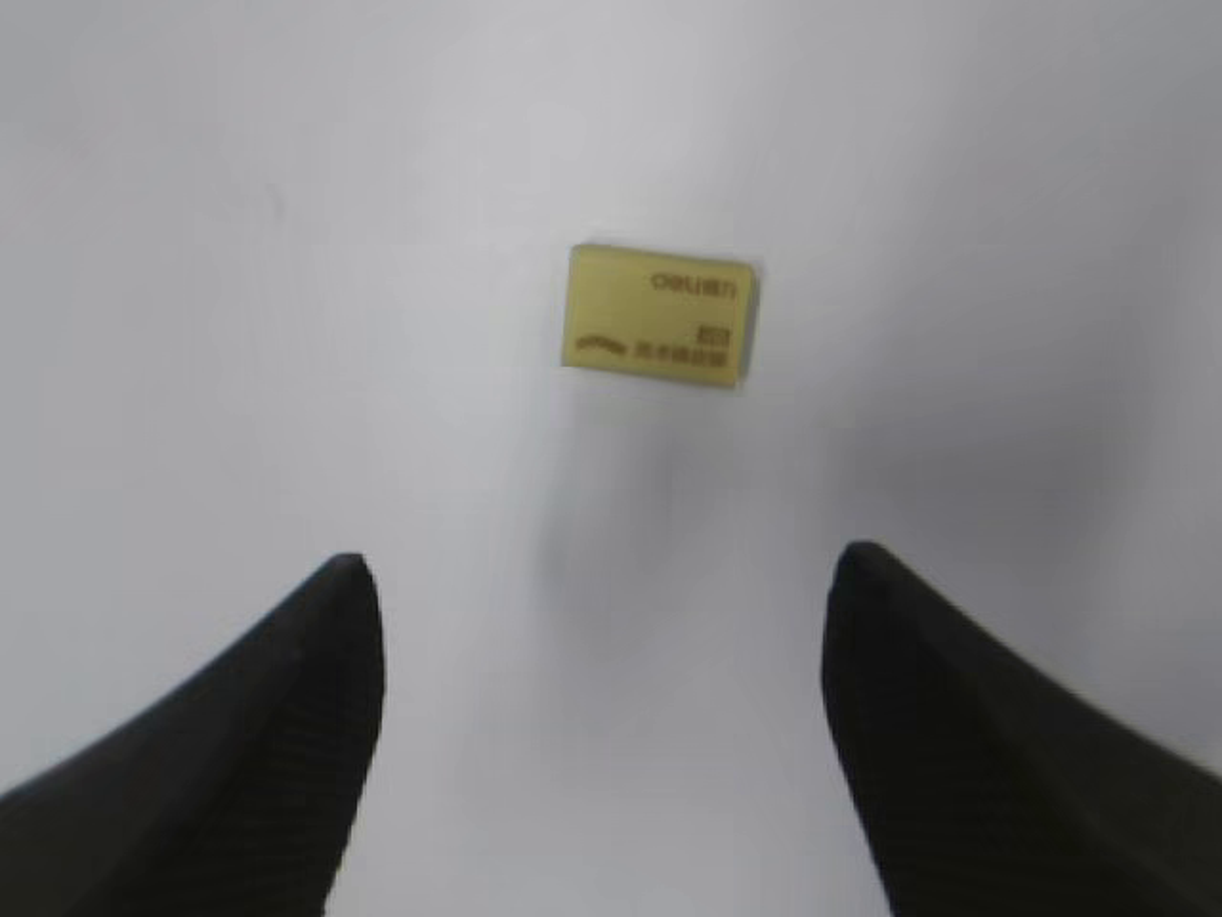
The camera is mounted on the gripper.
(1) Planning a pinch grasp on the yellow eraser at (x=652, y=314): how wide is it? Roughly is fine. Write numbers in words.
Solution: two centimetres
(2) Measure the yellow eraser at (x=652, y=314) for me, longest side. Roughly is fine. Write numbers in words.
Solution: three centimetres
